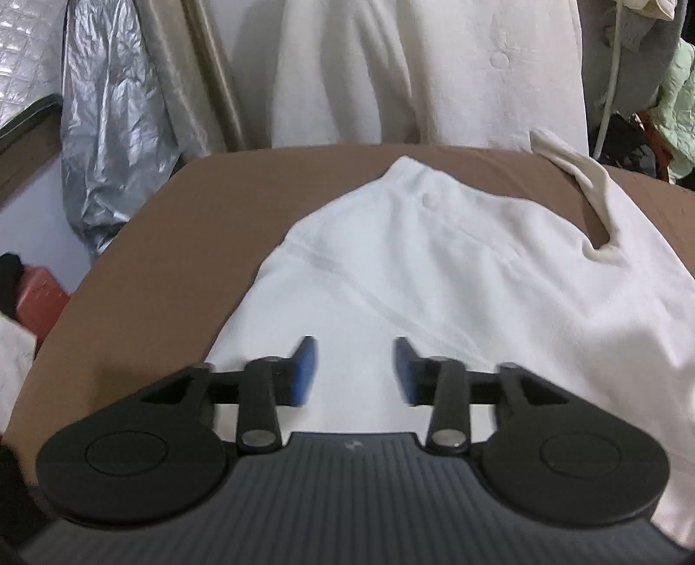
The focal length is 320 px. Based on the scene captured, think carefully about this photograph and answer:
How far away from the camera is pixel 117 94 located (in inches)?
26.80

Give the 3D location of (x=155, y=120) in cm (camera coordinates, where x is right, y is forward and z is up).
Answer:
(-67.3, 84.9, 52.7)

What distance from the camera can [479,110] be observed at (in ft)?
2.097

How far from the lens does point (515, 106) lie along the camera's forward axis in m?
0.627

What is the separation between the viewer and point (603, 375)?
0.220 m

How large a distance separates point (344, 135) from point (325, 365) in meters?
0.722

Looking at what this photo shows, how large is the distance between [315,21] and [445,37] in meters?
0.335

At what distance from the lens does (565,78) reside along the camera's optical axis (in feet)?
1.858

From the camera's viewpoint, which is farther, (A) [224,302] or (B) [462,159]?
(B) [462,159]

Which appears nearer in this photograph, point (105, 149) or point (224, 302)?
point (224, 302)

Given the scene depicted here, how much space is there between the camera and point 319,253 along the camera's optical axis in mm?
356

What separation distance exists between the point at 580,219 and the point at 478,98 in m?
0.408

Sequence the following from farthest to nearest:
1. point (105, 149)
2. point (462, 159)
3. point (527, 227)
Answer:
point (105, 149) → point (462, 159) → point (527, 227)

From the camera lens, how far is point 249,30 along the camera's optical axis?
93.3 cm

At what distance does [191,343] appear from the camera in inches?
12.92

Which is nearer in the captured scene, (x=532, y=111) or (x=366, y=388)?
(x=366, y=388)

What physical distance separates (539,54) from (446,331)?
73.0 centimetres

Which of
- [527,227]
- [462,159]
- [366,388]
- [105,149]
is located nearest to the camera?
[366,388]

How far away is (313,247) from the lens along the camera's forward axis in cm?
36.2

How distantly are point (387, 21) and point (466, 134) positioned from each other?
1.061 ft

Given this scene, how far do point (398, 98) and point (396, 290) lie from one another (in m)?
0.572

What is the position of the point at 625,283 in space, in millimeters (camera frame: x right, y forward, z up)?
(318, 283, -8)

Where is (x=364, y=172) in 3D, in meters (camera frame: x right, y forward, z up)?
(0.016, 0.499, 0.167)
